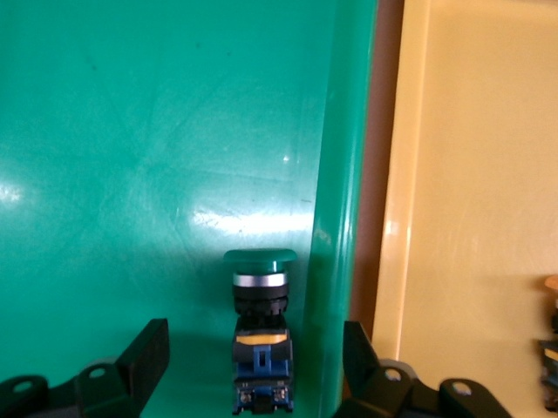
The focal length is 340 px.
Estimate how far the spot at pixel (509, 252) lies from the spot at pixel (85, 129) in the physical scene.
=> 0.27 metres
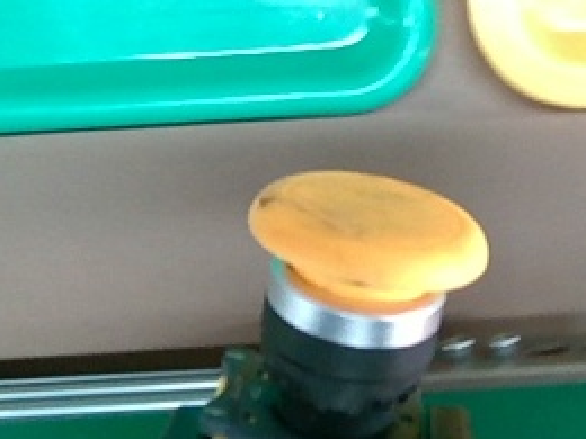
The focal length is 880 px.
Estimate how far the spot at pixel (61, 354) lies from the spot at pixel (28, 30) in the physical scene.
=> 0.12 metres
